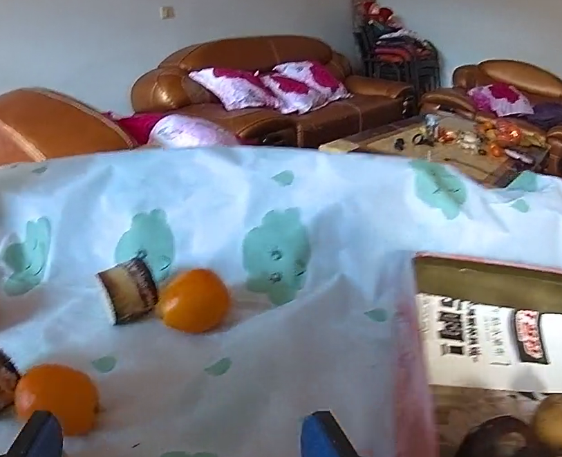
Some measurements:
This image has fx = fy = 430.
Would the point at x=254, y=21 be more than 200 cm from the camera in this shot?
yes
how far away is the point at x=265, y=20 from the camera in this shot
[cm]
Around 323.6 cm.
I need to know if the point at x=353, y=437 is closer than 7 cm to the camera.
no
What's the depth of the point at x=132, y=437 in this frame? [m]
Roughly 0.161 m from the viewpoint.
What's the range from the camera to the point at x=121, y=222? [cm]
The point at x=121, y=222 sits about 28.9 cm away.
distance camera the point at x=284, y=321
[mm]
I'd say 229 mm.
